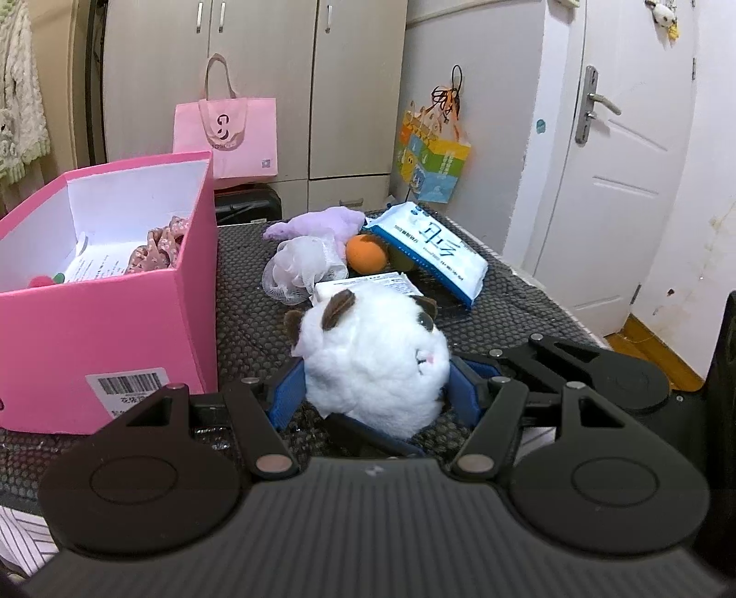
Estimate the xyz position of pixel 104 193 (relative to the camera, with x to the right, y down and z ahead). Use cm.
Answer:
(-32.1, -10.8, 30.8)

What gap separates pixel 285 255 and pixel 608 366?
0.820ft

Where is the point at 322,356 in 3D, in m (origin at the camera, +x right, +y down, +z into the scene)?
(-0.021, 0.030, 0.142)

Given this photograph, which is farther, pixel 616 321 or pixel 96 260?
pixel 616 321

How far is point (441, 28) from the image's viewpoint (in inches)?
35.26

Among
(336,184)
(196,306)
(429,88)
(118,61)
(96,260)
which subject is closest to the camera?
(196,306)

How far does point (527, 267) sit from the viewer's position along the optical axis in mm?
913

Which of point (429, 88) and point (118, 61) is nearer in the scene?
point (118, 61)

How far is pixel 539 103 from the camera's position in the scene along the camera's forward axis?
2.149 feet

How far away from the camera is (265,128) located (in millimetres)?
909

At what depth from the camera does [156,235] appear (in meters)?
0.26

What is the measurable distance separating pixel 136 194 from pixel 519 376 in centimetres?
42.0

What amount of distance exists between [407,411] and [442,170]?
34.70 inches

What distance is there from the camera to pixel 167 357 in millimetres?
142

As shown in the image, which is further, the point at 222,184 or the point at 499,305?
the point at 222,184

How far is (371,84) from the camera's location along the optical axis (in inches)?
43.19

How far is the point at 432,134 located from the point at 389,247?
0.66 meters

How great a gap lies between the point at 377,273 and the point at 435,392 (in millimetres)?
217

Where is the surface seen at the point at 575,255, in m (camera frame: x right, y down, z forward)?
(0.649, -0.094, 0.957)

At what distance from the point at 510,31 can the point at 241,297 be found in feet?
2.89

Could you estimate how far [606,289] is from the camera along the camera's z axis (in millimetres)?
1127

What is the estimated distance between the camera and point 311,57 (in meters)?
0.95

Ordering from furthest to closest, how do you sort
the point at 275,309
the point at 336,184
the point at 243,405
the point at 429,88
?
the point at 336,184, the point at 429,88, the point at 275,309, the point at 243,405
